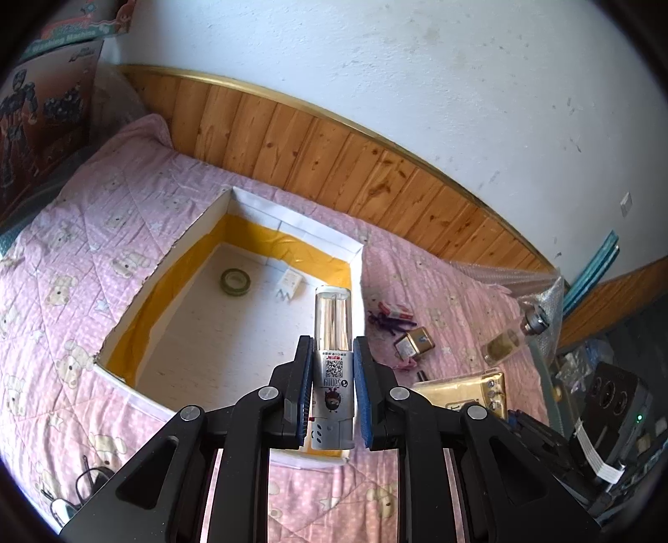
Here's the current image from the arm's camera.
1. Along the viewing direction, how far away is the spot at (531,268)?
A. 56 in B. 30 in
B
2. How much extra distance from the camera does the spot at (150,177) have compared with the printed label @ (333,368)?
A. 7 in B. 13 in
B
3. Let me know the depth of the spot at (313,413).
A. 6 in B. 4 in
B
4. how far away is the spot at (170,261) from the camera in this shot
A. 6 in B. 9 in C. 4 in
B
5. Pick the farther one: the spot at (376,251) or the spot at (170,400).
A. the spot at (170,400) B. the spot at (376,251)
B
